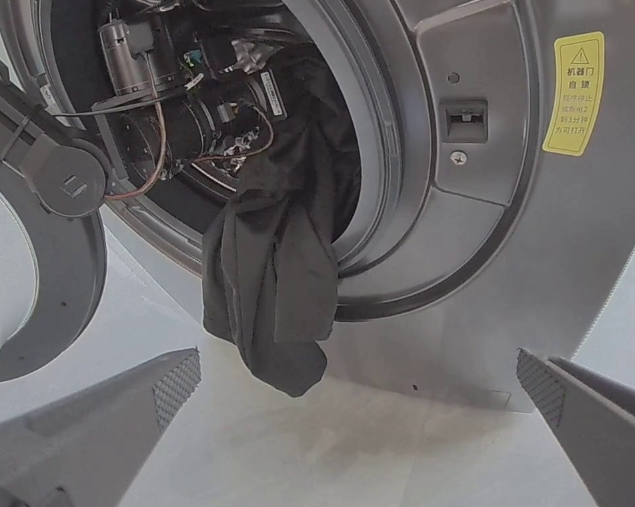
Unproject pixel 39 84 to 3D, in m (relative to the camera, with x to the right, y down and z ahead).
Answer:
(-0.292, -0.155, 0.274)

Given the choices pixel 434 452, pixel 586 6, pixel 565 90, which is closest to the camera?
pixel 586 6

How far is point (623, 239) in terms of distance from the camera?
0.474ft

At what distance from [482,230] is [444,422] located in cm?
37.7

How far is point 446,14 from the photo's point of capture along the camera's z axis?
0.105 m

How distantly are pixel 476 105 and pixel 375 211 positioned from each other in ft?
0.304

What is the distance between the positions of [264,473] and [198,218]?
0.388 m

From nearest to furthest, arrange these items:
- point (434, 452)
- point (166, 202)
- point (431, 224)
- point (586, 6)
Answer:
point (586, 6), point (431, 224), point (166, 202), point (434, 452)

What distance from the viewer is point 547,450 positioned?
0.381 m

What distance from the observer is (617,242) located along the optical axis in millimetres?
148

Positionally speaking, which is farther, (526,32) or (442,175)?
(442,175)

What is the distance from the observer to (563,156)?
4.88 inches

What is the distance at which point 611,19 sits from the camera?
7.3cm

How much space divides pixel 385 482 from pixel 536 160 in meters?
0.463

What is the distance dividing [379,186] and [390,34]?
8.6 cm

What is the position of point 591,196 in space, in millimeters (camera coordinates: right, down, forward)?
(129, -22, 133)

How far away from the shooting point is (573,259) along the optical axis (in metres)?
0.170

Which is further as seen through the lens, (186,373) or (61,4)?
(61,4)

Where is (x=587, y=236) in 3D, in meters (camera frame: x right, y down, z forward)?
(0.142, -0.003, 0.153)

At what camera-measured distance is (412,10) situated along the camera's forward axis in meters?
0.110

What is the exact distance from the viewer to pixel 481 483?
389mm
